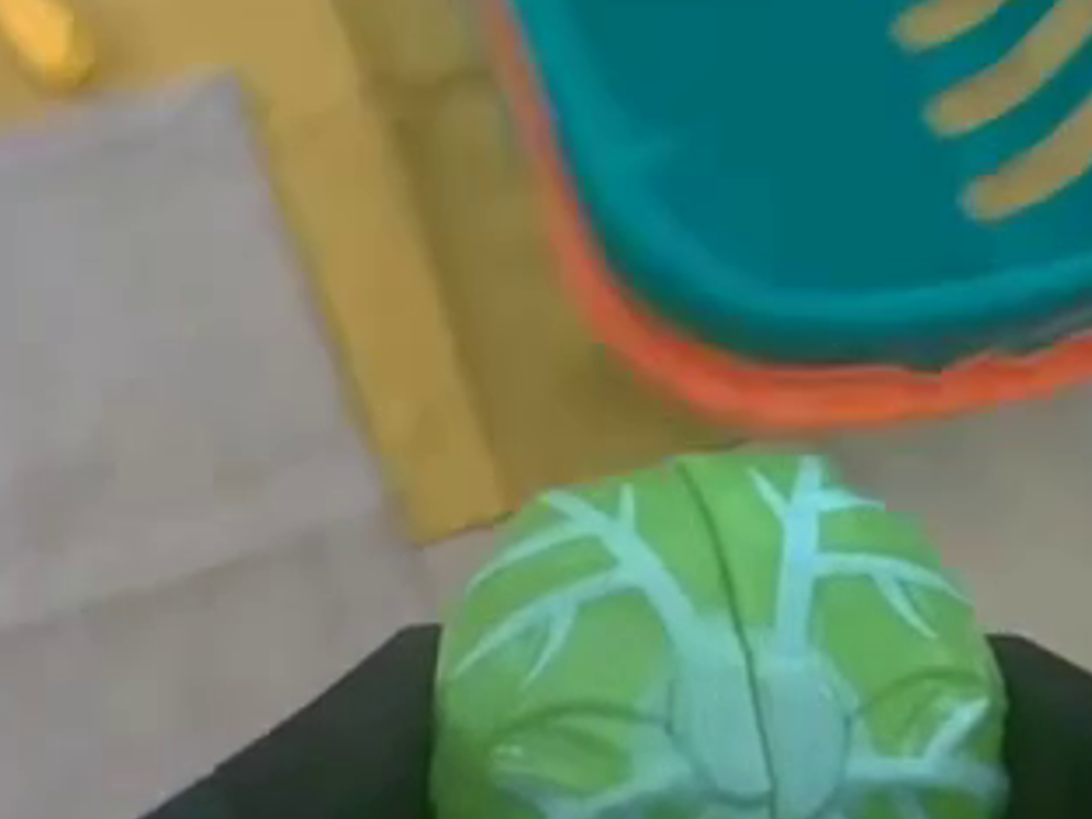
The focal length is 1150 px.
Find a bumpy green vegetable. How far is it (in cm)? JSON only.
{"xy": [719, 687], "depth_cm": 8.4}
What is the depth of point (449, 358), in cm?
27.1
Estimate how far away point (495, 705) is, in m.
0.09
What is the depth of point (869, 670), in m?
0.09
